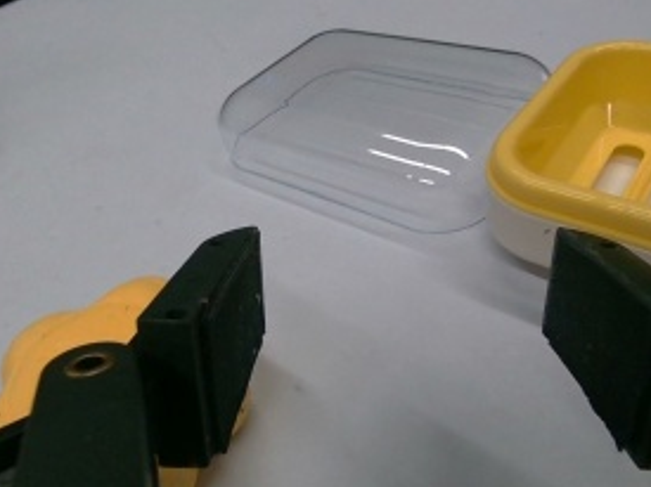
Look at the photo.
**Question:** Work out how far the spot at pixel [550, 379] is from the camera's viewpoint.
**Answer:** 13.2 cm

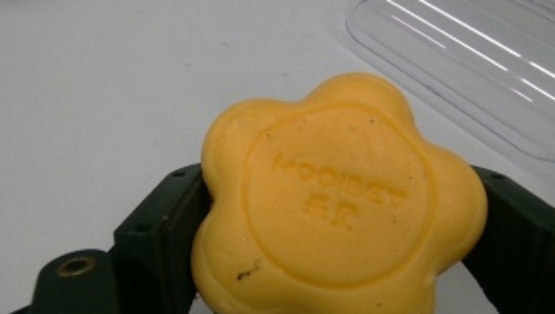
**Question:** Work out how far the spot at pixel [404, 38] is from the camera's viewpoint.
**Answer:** 18.8 cm

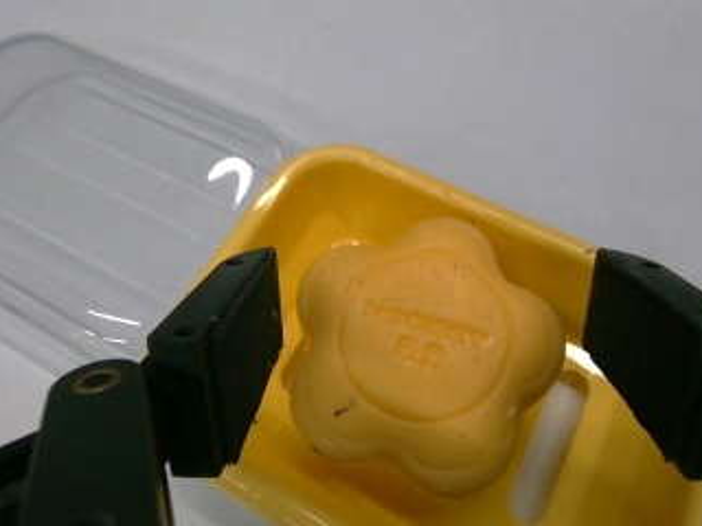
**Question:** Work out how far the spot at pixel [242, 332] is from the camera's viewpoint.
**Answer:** 7.6 cm

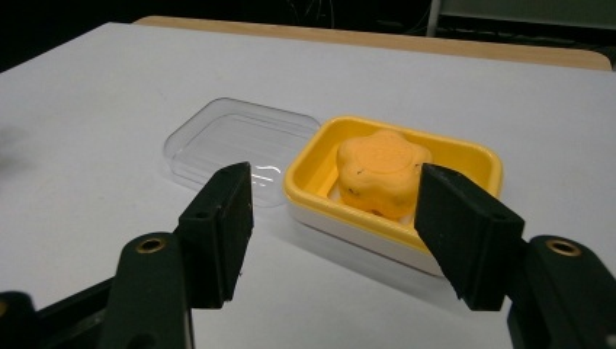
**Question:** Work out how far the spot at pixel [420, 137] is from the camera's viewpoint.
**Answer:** 22.7 cm

